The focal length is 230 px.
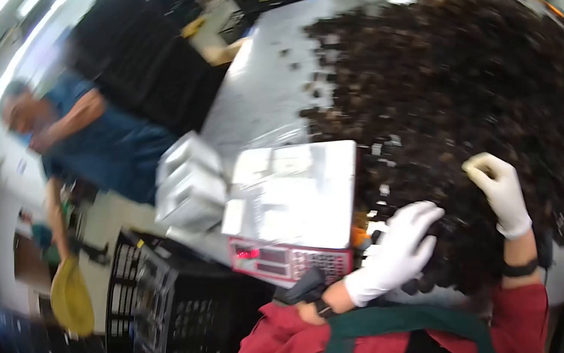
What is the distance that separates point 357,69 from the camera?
1.935ft

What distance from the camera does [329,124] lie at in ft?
2.033

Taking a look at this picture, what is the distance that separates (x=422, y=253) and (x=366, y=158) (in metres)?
0.304

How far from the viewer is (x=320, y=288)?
1.086 feet

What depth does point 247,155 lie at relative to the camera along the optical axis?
573 millimetres

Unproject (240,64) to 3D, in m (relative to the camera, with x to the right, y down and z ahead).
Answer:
(-0.211, -0.541, 1.005)

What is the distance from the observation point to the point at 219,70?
5.099ft

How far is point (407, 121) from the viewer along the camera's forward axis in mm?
491

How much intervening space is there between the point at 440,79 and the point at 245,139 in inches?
24.03

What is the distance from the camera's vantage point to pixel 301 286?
32.5 cm

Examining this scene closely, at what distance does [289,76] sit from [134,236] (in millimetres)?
770

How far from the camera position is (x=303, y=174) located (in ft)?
1.564

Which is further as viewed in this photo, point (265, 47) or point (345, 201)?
point (265, 47)

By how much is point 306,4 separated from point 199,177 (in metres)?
0.987

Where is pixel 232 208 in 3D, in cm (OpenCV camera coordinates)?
(-11.6, 7.6, 52.3)

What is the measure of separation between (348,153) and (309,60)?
1.640 feet

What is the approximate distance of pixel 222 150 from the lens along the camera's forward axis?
31.01 inches

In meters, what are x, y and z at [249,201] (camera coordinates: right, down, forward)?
(-0.071, 0.057, 0.503)

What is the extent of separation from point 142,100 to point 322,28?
88.3 centimetres
